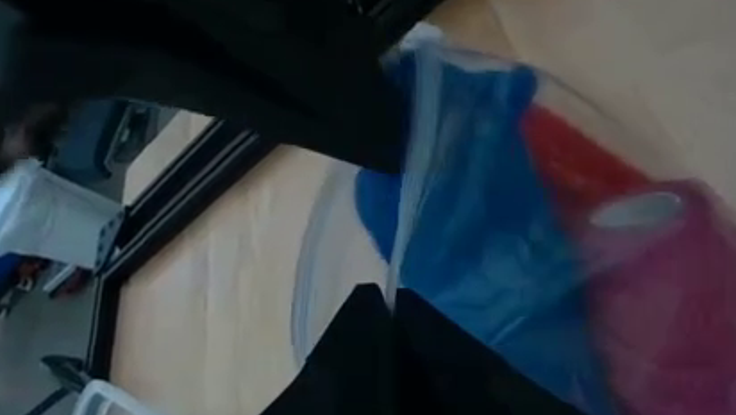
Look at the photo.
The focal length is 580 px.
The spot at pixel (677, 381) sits 18.7 cm from the camera.
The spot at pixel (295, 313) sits 37.8 cm from the camera.
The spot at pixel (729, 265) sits 20.4 cm from the camera.
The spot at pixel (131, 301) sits 57.2 cm from the camera.
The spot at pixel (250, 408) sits 38.0 cm from the camera.
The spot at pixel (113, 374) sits 54.4 cm from the camera.
